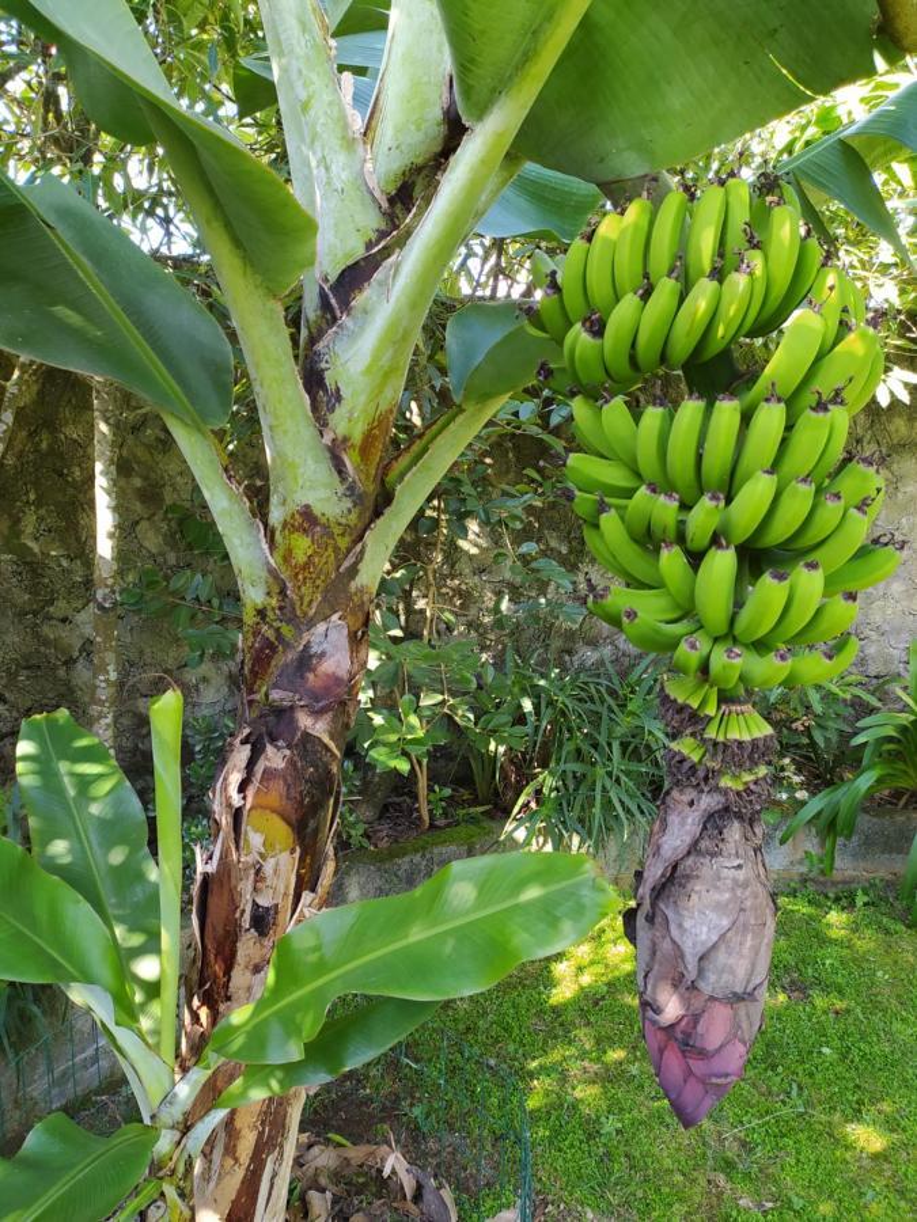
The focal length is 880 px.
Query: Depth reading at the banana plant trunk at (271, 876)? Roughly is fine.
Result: 103 centimetres
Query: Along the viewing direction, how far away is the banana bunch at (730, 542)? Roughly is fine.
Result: 97 centimetres
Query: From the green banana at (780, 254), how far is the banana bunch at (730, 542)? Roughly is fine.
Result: 34 centimetres
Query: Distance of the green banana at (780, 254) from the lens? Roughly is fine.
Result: 100 centimetres
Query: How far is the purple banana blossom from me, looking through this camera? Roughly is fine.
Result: 88 centimetres
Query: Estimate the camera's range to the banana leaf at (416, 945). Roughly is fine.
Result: 100 centimetres
